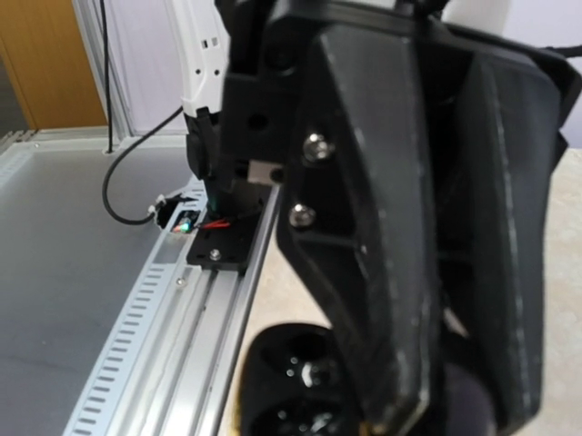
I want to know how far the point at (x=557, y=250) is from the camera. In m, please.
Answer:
0.463 m
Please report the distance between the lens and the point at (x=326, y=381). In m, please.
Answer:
0.084 m
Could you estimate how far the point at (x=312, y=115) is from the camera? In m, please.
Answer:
0.094 m
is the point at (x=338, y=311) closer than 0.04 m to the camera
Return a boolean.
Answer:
false
